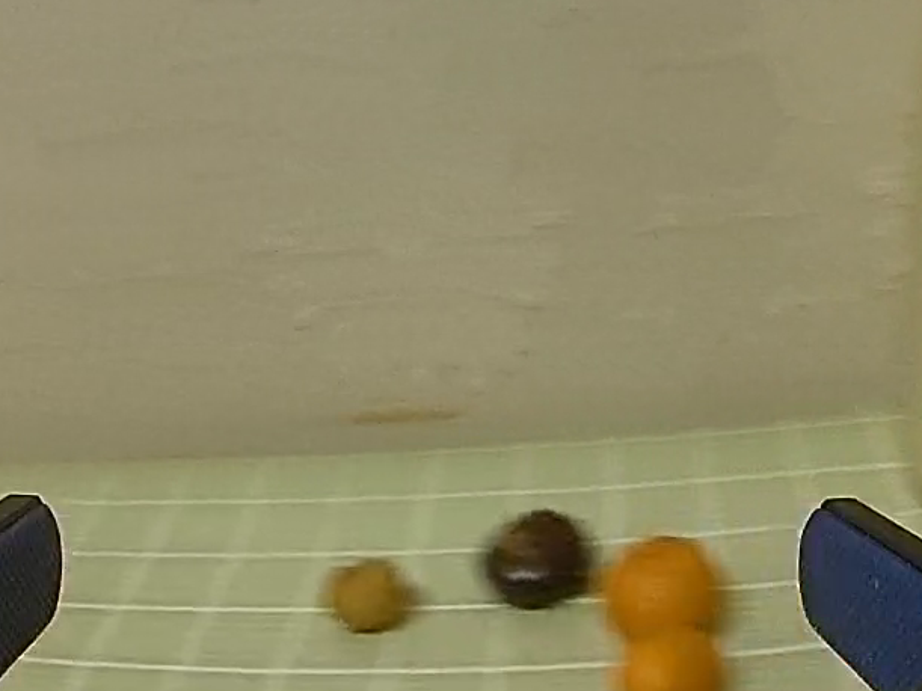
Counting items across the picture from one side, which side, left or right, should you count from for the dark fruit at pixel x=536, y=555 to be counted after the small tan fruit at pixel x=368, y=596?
left

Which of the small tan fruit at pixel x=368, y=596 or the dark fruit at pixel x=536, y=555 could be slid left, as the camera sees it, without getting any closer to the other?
the small tan fruit

